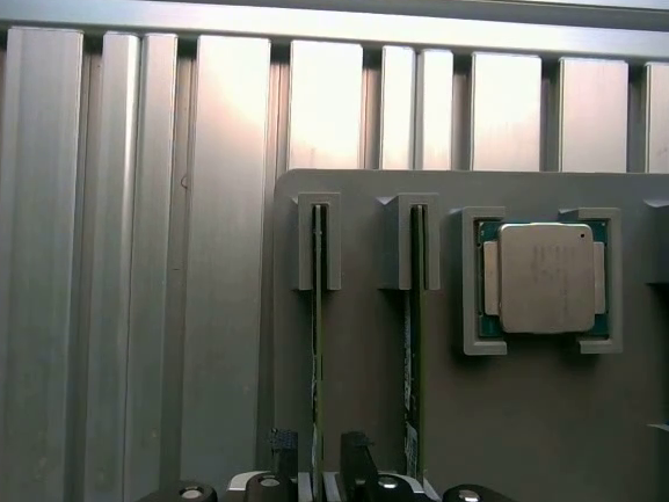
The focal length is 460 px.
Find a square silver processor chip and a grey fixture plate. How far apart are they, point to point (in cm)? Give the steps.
Square silver processor chip: pixel (546, 259), depth ~ 17.6 cm
Grey fixture plate: pixel (542, 423), depth ~ 18.9 cm
Difference across the image ~ 6.8 cm
Depth difference = 18.9 - 17.6 = 1.3 cm
Distance = sqrt(difference across the image**2 + depth difference**2) = sqrt(6.8**2 + 1.3**2) = 6.9 cm
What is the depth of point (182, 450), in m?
0.19
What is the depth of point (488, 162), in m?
0.20
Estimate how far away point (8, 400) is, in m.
0.19
